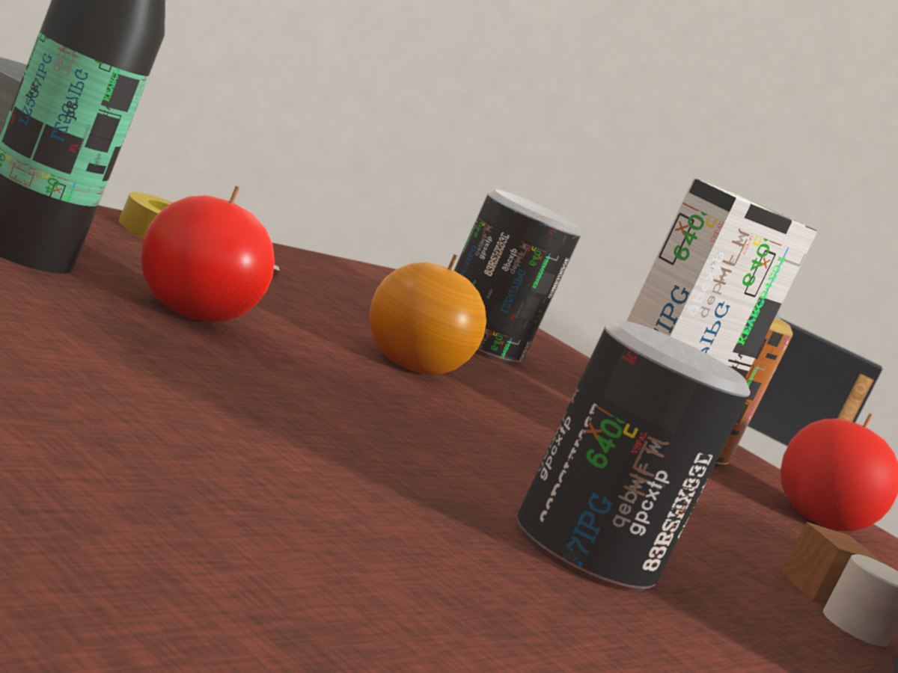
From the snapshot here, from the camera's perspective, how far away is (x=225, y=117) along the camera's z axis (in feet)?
11.31

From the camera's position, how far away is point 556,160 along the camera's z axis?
12.513ft

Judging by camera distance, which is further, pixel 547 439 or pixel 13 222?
pixel 547 439

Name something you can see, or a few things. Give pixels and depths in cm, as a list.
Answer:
- block (821, 560): 81.1 cm

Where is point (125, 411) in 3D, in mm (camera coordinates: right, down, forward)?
(-138, 32, 629)

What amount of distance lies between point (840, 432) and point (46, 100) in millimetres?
546

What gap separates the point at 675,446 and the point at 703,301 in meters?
0.26

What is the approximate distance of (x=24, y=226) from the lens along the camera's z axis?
0.77 m

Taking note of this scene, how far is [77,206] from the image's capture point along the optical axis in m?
0.78

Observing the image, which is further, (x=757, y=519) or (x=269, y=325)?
(x=757, y=519)

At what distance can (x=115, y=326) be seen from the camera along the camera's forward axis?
29.21 inches

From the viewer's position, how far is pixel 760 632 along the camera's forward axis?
71.3 cm

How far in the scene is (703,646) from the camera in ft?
2.16

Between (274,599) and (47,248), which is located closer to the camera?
(274,599)

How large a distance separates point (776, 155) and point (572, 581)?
355.5 centimetres

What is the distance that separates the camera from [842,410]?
2859 millimetres

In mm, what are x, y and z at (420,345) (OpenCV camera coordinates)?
(-17, 6, 889)

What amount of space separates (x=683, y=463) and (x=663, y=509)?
2.3 cm
